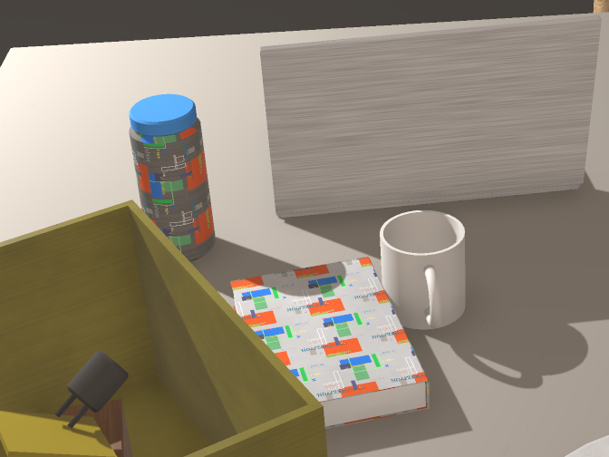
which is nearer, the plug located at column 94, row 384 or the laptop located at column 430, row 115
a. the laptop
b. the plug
b. the plug
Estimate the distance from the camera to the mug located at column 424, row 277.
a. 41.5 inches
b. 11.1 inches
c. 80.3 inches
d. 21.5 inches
a. 41.5 inches
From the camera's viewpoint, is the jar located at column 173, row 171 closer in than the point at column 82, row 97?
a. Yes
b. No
a. Yes
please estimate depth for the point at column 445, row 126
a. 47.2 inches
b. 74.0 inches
a. 47.2 inches
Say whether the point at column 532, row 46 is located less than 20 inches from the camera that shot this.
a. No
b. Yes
a. No
